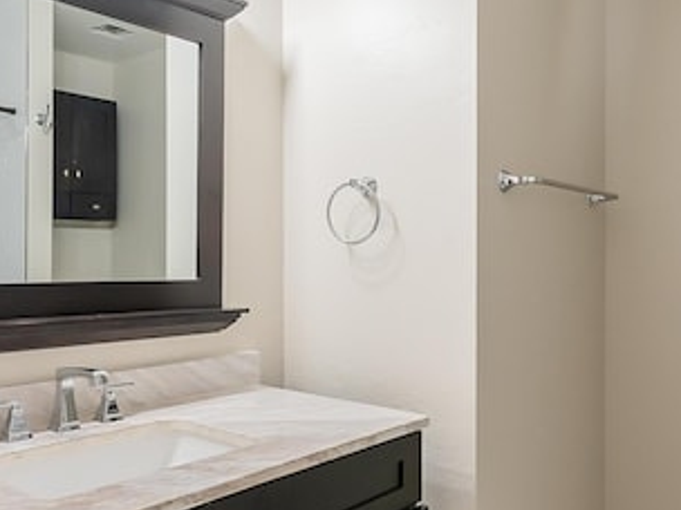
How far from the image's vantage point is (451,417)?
5.41ft

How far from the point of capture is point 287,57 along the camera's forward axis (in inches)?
78.7

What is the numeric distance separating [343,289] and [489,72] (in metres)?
0.64

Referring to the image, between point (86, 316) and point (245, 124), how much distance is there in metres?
0.71

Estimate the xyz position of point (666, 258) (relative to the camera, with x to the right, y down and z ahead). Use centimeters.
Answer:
(99, 1, 222)

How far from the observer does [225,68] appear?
1832mm

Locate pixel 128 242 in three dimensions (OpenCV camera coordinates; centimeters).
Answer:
(-50, -3, 162)

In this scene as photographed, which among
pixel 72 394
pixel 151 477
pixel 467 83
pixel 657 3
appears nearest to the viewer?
pixel 151 477

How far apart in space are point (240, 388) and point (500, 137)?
905 mm

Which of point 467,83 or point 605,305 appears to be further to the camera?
point 605,305

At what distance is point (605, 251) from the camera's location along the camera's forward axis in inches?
91.4

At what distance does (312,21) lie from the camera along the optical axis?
1.94m

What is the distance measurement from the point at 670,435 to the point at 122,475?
1.68 metres

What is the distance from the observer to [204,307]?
5.76 ft

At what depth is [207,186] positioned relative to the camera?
177 cm

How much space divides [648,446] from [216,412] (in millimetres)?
1445

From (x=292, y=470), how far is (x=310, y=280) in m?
0.82

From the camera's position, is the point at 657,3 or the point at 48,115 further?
the point at 657,3

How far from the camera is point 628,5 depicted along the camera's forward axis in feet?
7.54

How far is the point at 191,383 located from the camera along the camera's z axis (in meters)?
1.71

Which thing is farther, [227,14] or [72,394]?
[227,14]

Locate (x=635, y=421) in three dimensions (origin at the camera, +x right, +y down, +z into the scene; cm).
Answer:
(93, 53, 227)

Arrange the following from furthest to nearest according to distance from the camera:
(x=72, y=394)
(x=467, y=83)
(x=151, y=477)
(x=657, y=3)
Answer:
(x=657, y=3)
(x=467, y=83)
(x=72, y=394)
(x=151, y=477)
